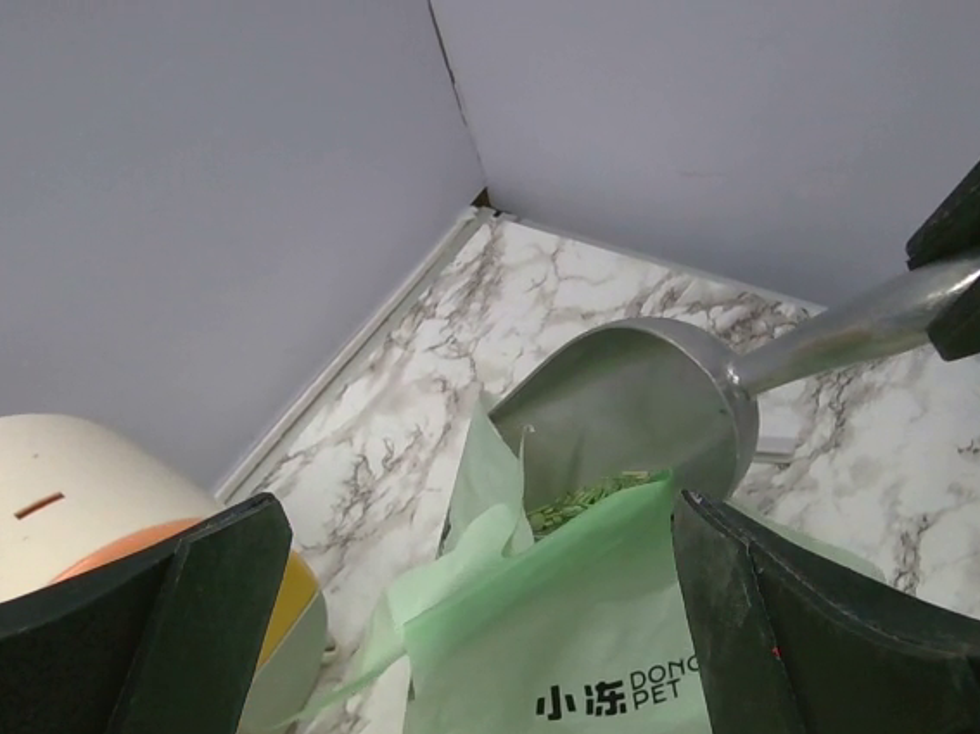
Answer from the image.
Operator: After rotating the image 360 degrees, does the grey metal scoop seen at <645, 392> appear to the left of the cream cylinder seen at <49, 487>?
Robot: no
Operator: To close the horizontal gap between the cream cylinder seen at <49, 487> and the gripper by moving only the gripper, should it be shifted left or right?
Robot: left
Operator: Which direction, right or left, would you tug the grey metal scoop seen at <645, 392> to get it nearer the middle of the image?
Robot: left
